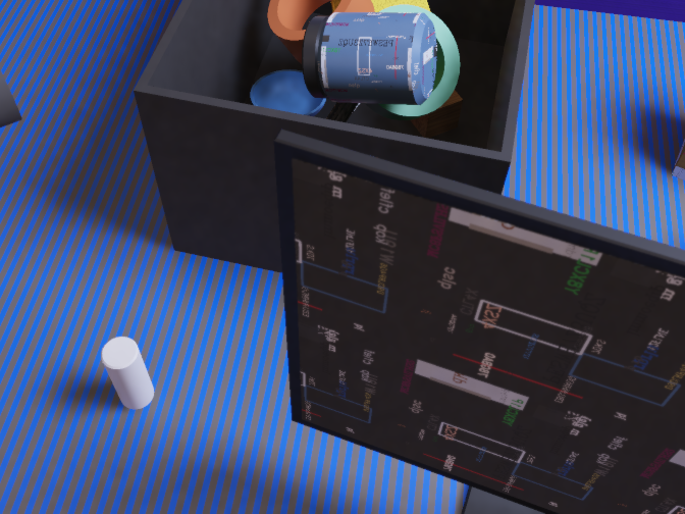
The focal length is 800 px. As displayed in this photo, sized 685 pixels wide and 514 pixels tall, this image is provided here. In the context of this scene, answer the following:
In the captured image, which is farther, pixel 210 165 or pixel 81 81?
pixel 81 81

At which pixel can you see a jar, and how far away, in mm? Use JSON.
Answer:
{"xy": [370, 57], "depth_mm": 683}

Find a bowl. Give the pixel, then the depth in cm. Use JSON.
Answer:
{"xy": [285, 93], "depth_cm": 91.3}

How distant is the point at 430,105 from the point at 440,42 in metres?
0.06

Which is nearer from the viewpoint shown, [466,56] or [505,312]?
[505,312]

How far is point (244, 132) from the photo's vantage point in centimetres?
64.7

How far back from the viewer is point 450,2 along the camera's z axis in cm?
97.0

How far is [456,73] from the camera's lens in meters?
0.80

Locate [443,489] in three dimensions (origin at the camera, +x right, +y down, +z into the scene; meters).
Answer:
(0.086, 0.198, 0.685)

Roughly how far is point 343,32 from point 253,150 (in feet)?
0.43

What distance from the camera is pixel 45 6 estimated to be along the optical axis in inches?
40.43

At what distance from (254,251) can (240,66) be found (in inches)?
9.07

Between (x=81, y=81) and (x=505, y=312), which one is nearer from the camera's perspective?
(x=505, y=312)

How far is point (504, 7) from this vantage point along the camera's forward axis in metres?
0.96

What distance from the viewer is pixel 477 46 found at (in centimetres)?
100.2

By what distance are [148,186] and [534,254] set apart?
58.8 cm

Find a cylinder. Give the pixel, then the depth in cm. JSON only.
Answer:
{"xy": [127, 372], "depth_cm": 66.2}

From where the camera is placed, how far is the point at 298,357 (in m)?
0.54

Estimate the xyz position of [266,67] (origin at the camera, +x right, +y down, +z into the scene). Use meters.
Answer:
(-0.091, -0.228, 0.970)

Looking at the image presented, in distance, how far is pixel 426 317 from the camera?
437 mm
